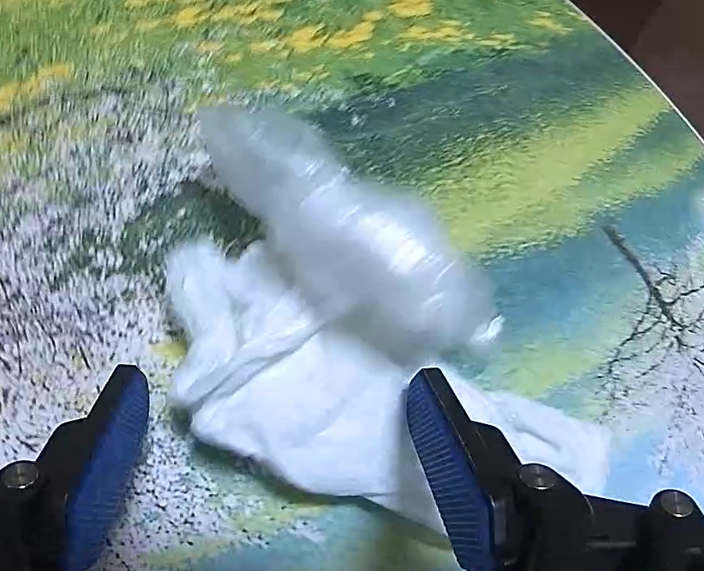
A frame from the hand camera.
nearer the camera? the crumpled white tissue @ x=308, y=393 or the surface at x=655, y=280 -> The crumpled white tissue @ x=308, y=393
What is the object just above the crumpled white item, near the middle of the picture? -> It is a blurry, shiny, see-through plastic object that looks like a bottle.
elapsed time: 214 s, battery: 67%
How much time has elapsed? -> 214 s
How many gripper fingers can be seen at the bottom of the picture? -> Two fingers.
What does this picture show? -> A gripper with two jaws is over a colourful surface printed with a nature scene, where a blurry clear plastic item lies by a crumpled white cloth.
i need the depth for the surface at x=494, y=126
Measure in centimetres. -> 19.8 centimeters
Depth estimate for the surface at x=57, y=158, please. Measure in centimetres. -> 15.0 centimeters
